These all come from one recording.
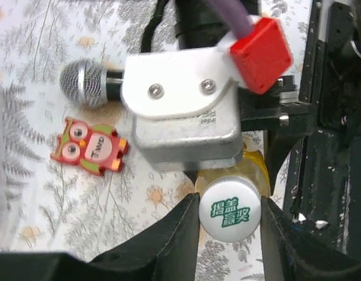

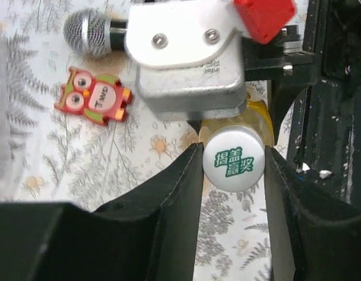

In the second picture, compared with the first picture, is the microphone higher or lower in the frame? higher
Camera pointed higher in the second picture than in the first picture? no
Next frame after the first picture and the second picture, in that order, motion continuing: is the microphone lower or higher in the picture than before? higher
